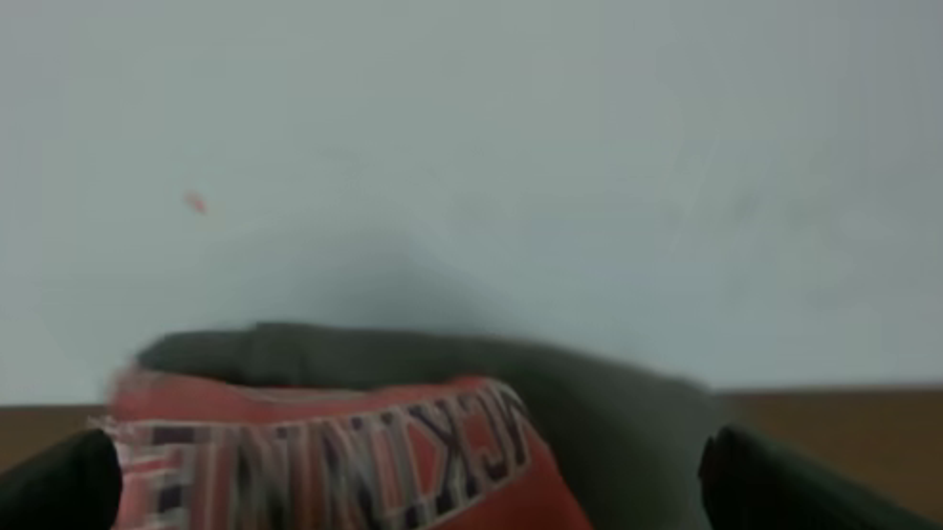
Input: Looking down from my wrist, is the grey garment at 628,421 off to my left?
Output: no
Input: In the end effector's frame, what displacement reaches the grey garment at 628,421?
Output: right by 136 millimetres, then down by 205 millimetres, then forward by 233 millimetres
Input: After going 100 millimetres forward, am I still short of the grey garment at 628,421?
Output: yes
